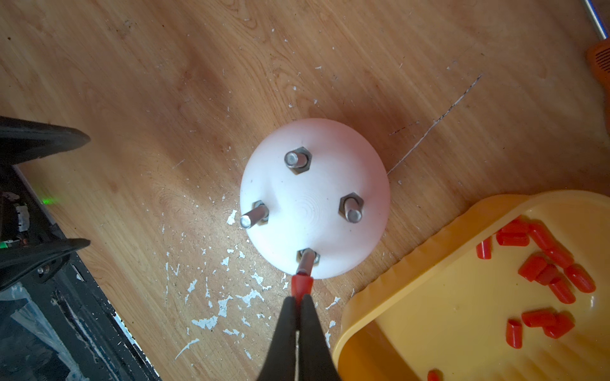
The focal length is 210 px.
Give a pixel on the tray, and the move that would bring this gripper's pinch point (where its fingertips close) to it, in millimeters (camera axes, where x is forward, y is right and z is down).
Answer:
(407,317), offset (138, 118, 84)

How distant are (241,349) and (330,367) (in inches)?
10.89

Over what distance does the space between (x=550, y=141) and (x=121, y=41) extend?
19.19 inches

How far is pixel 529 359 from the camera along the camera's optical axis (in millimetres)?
209

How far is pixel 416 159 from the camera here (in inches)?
8.67

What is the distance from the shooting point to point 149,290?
0.296 metres

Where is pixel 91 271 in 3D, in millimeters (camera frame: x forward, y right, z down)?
(313, -304, 117)

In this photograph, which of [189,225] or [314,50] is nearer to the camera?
[314,50]

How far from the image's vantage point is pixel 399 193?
22.6 cm

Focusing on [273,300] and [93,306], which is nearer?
[273,300]

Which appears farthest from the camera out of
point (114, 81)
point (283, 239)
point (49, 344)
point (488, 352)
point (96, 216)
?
point (49, 344)

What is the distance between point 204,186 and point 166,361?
24.2 cm

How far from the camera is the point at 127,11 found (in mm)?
269

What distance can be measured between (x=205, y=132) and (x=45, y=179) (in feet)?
0.889

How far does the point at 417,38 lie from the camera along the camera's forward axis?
0.211 m

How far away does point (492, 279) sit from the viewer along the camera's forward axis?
21.5cm

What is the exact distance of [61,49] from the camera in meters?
0.293

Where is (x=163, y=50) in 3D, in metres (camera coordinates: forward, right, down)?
(0.264, -0.167, -0.156)
